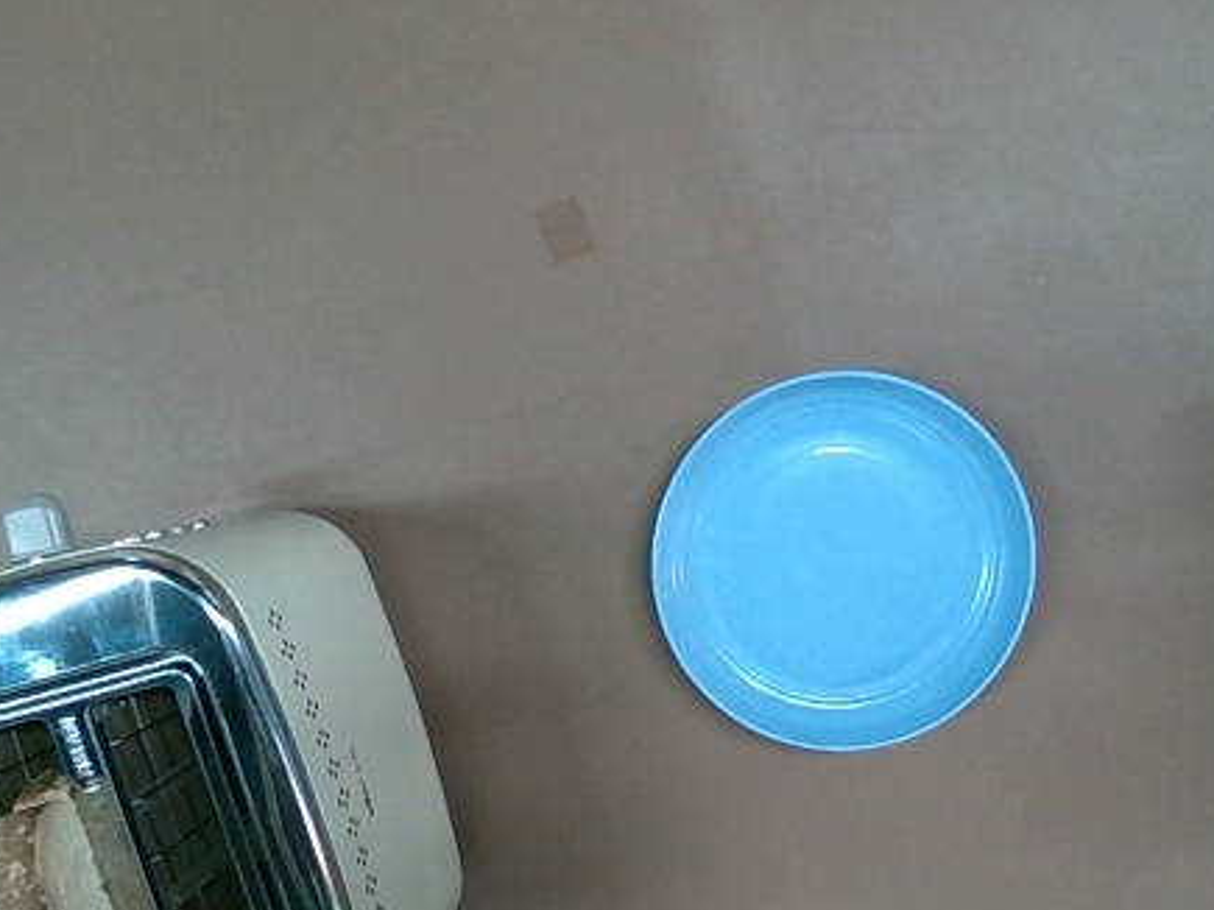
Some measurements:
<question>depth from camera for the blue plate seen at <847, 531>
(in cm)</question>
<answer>Roughly 57.1 centimetres</answer>
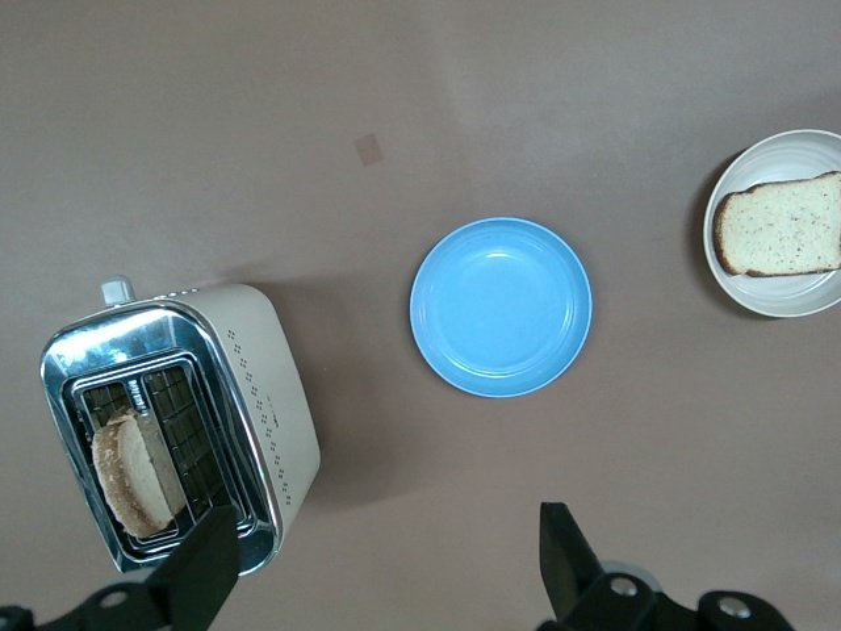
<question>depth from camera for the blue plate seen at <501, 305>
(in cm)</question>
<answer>Roughly 56.9 centimetres</answer>
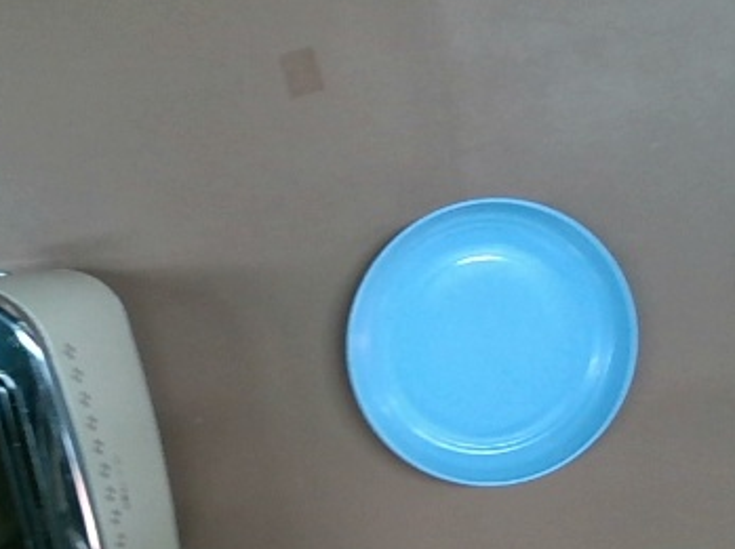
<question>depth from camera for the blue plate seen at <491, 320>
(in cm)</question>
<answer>Roughly 56.8 centimetres</answer>
